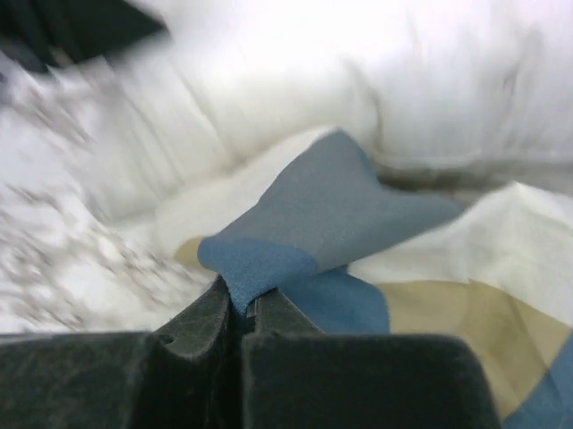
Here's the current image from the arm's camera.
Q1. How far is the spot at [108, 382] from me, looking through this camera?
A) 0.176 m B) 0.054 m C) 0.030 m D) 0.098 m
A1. C

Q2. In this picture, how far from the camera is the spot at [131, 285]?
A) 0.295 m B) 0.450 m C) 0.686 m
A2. B

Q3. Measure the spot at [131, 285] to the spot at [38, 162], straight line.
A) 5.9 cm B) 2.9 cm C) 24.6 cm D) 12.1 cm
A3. C

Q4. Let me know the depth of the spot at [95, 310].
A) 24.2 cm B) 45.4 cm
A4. B

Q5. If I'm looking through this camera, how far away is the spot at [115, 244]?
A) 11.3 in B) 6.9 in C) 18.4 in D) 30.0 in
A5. C

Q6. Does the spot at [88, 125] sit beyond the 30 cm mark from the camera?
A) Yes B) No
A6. A

